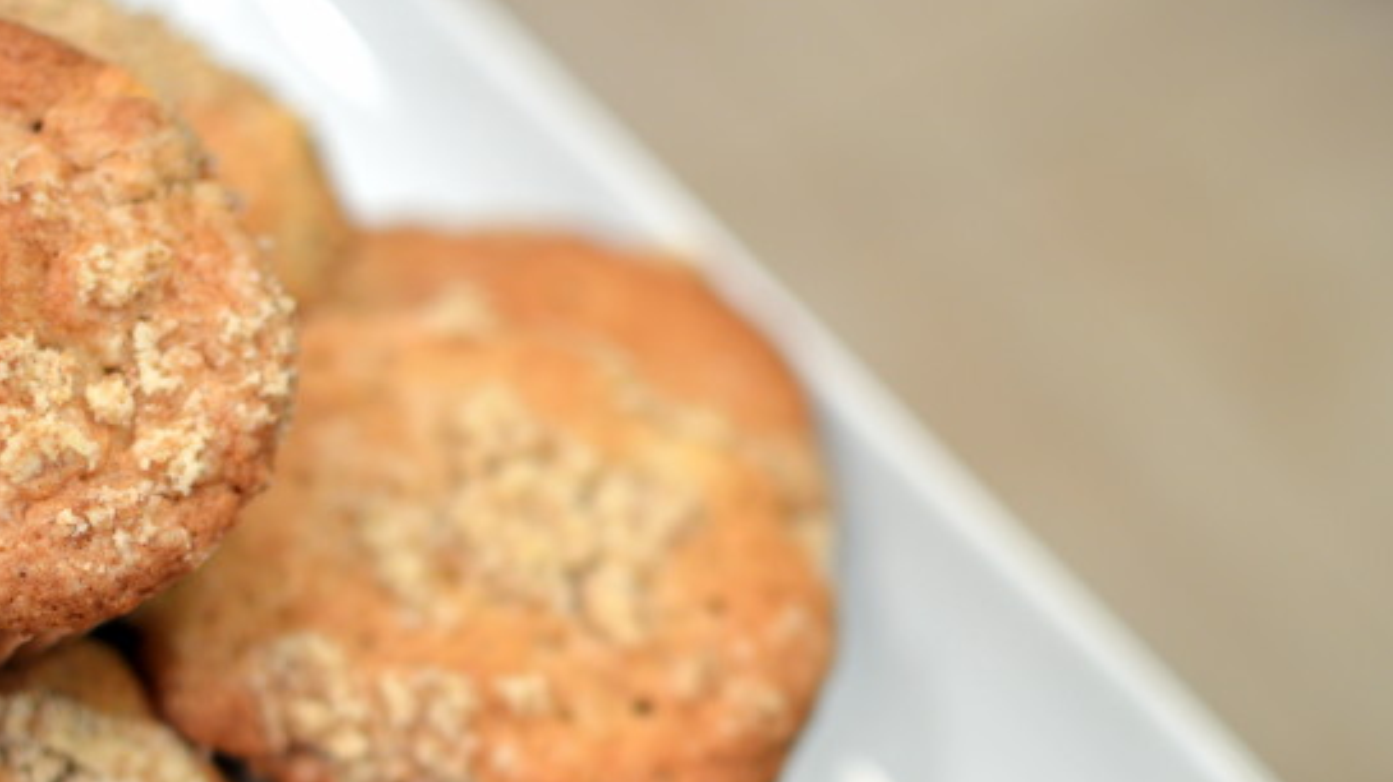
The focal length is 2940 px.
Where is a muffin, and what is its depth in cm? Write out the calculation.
Position in the image: (497, 622)
Edges: (154, 606), (829, 637)
Apparent span = √((829 − 154)² + (637 − 606)²) = 676 px
True span ≈ 7.5 cm
Distance from the camera = focal length × true span ÷ apparent span = 2940 × 7.5 ÷ 676 = 32.6 cm
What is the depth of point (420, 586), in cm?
32.2
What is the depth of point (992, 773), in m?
0.412
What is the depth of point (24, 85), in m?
0.278
